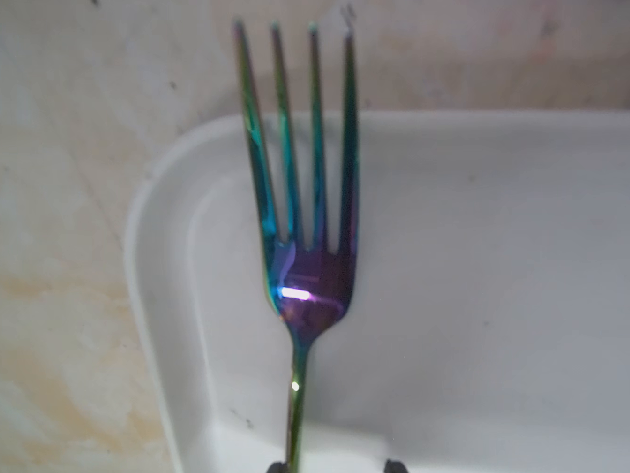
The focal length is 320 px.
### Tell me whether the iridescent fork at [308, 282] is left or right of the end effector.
left

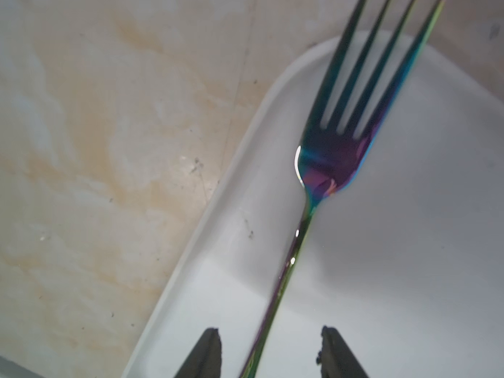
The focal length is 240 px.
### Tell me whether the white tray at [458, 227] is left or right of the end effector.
right

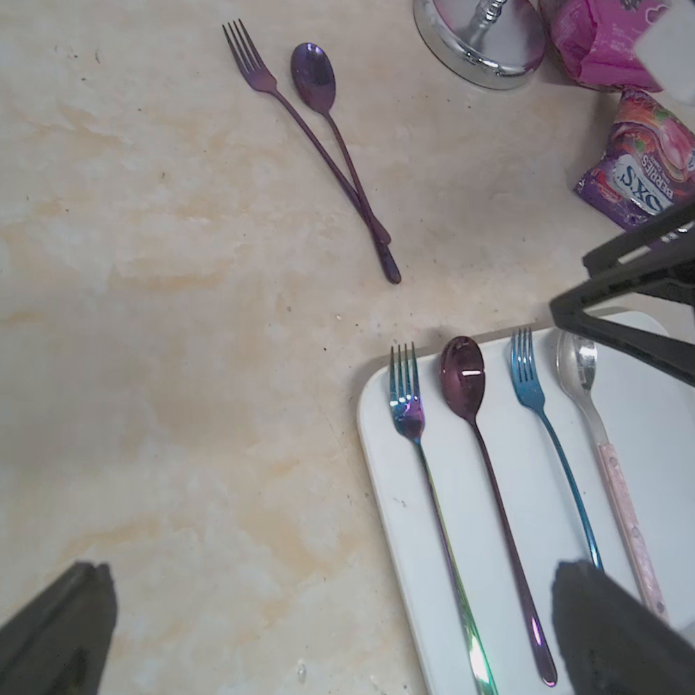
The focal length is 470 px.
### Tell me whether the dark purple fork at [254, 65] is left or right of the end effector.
left

